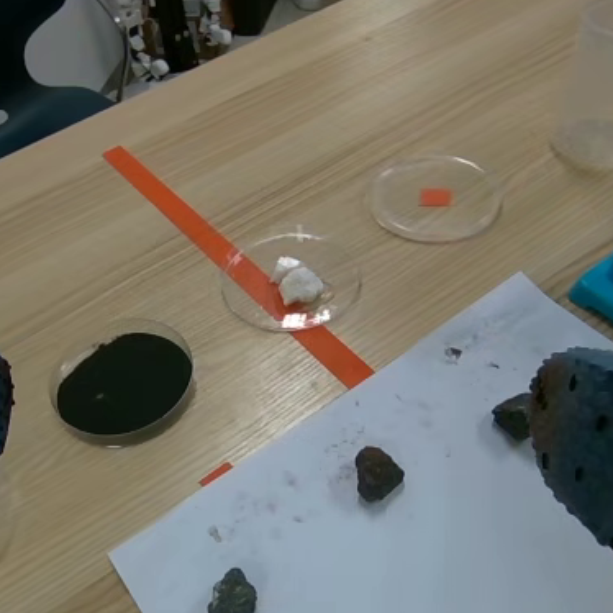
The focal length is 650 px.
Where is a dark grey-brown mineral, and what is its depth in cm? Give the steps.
Location: (231, 603)
Edges: (208, 608), (251, 587)
Size in the image = √((251 - 208)² + (608 - 587)²) = 48 px
True size ≈ 2.2 cm
Distance = focal length × true size / size in the image = 650 × 2.2 / 48 = 29.8 cm
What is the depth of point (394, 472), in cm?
32.4
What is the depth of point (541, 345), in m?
0.37
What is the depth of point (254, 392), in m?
0.38
